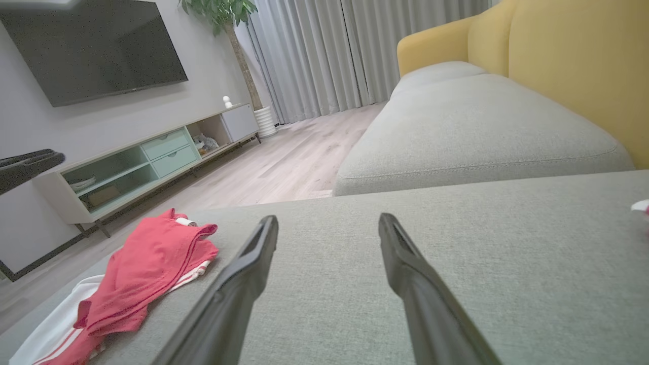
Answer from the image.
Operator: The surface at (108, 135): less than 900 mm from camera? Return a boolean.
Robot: false
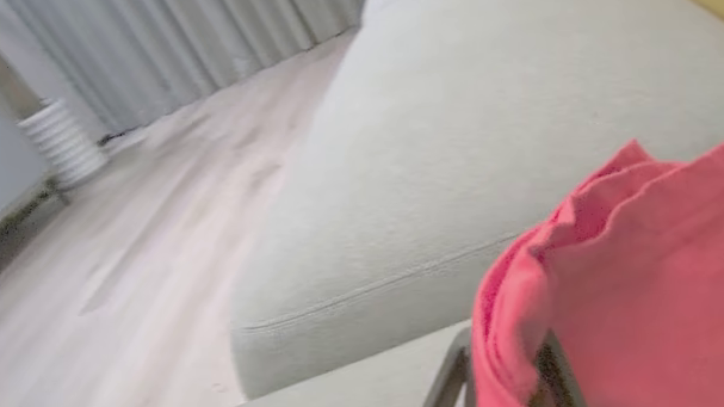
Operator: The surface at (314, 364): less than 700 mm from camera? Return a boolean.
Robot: true
